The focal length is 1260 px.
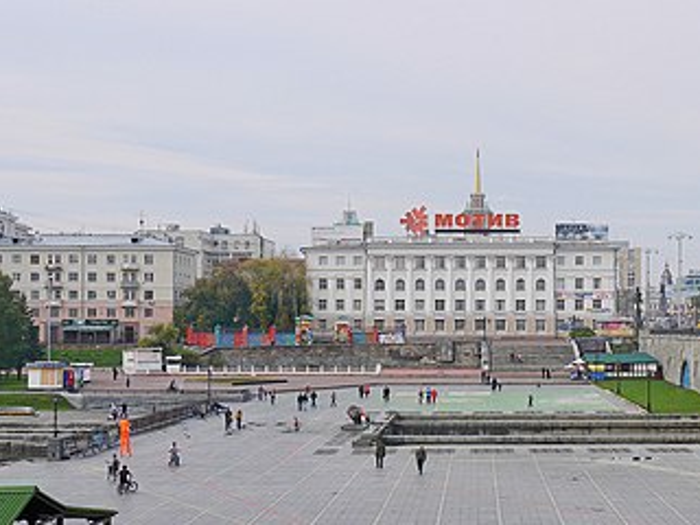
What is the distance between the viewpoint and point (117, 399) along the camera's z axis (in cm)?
7768

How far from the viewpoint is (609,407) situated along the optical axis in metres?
68.8

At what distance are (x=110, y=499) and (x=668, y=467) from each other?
1967 centimetres

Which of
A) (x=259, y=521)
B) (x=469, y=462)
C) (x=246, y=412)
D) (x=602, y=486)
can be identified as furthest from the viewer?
(x=246, y=412)

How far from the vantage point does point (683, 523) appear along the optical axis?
32.4 meters

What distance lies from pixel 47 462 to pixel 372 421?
18006mm

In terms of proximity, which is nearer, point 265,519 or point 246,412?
point 265,519

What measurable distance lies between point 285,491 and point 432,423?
71.5 ft

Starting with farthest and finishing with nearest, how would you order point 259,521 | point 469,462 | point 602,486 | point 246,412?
point 246,412 > point 469,462 > point 602,486 > point 259,521

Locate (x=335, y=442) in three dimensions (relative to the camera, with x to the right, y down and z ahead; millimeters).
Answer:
(-590, 7684, 53907)

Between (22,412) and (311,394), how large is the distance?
1703cm

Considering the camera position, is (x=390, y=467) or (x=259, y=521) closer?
(x=259, y=521)

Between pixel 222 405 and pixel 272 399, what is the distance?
15.2 feet

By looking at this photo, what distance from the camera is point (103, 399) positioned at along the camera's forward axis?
3056 inches

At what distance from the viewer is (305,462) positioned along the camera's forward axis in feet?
154

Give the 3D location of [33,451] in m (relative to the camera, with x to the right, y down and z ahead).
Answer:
(-12.63, 7.60, 51.97)

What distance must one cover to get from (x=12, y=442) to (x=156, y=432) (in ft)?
23.2

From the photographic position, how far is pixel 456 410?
68.8 meters

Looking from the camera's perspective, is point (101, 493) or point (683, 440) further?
point (683, 440)

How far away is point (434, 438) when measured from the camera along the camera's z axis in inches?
2110

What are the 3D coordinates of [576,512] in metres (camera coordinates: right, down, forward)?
(6.23, 6.92, 34.35)

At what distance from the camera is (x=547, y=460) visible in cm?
4729

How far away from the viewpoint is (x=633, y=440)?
173ft
